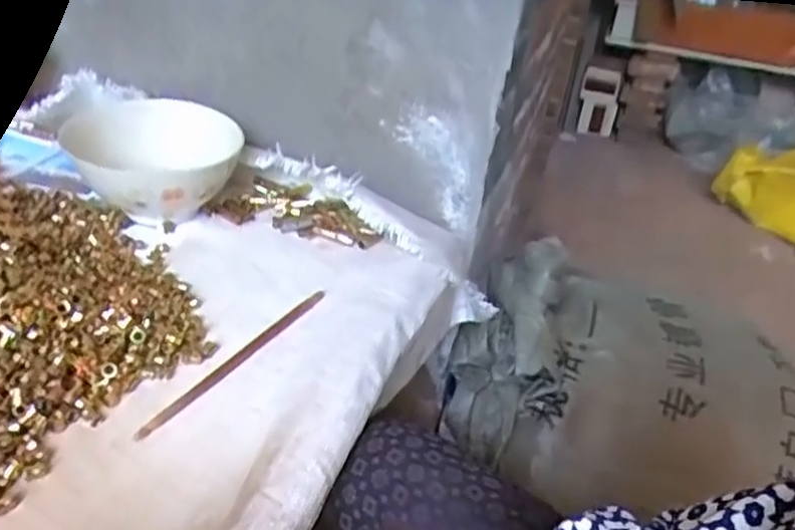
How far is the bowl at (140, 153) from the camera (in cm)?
60.4
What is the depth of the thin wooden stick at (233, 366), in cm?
48.3
